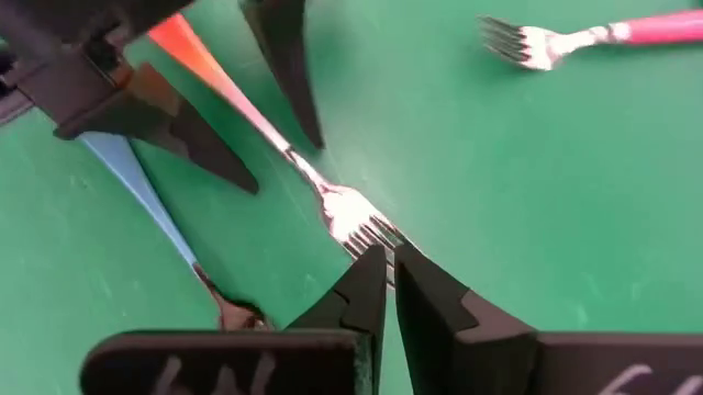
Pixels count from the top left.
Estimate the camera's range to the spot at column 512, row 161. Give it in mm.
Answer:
I'd estimate 199 mm.
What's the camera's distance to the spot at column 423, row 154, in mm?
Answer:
Maybe 194 mm.
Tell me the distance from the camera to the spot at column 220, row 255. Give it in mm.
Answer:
Depth: 175 mm.
